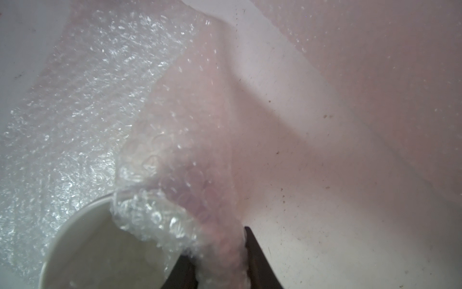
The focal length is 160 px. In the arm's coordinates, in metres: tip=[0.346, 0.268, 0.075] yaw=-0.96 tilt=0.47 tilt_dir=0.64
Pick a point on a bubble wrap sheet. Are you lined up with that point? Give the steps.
Bubble wrap sheet: at (68, 131)
Spot straight below the gripper: (226, 201)
Gap right in the picture ≈ -0.154 m
Gap up in the picture ≈ 0.061 m
Picture right, in the arm's axes = (cos(yaw), sin(yaw)) = (cos(-0.96), sin(-0.96)) = (0.574, -0.819)
Picture up, in the arm's axes = (-sin(yaw), cos(yaw)) = (0.819, 0.574)
Move = gap right * picture right + gap up * picture up = -0.154 * (0.574, -0.819) + 0.061 * (0.819, 0.574) = (-0.038, 0.161) m
Target = tip + move = (0.346, 0.268) + (-0.038, 0.161) = (0.308, 0.429) m
Length of the move = sqrt((-0.038)^2 + 0.161^2) = 0.165 m
Lined up (within 0.02 m)? 0.165 >= 0.02, so no
